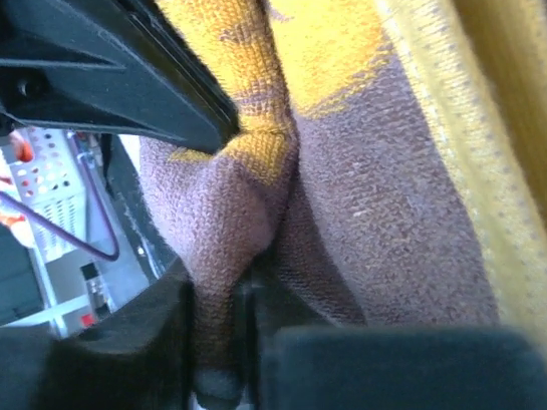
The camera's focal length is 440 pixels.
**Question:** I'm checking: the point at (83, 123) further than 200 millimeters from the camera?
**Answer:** No.

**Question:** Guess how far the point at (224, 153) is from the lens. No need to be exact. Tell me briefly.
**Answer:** 116 millimeters.

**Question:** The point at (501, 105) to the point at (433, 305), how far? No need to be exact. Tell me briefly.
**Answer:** The distance is about 41 millimeters.

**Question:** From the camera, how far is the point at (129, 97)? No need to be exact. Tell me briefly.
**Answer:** Approximately 128 millimeters.

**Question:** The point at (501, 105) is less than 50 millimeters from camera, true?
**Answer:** No.

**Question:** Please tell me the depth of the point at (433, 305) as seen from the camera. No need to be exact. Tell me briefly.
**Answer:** Roughly 91 millimeters from the viewpoint.

